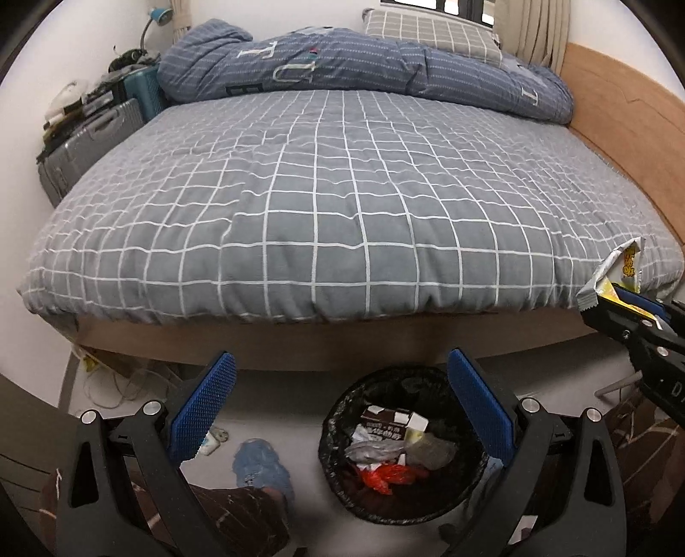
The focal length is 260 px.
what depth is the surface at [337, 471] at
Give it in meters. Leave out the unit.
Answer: 0.330
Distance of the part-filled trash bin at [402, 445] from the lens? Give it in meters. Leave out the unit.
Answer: 0.417
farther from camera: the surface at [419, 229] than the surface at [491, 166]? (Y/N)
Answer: N.
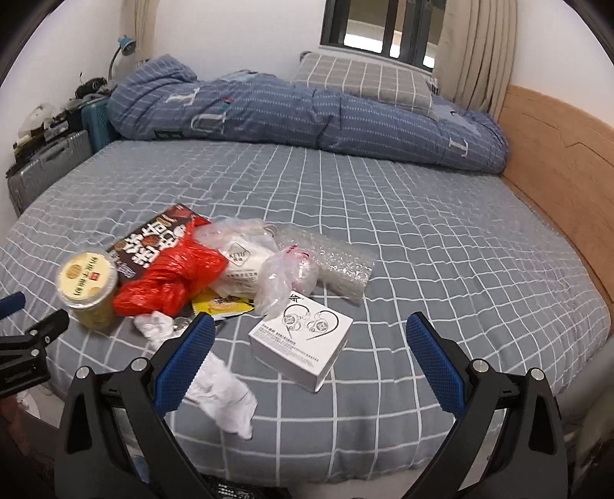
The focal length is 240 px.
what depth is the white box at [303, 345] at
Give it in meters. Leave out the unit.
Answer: 0.186
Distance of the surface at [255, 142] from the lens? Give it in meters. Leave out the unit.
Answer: 0.763
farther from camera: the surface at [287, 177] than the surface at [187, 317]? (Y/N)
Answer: Y.
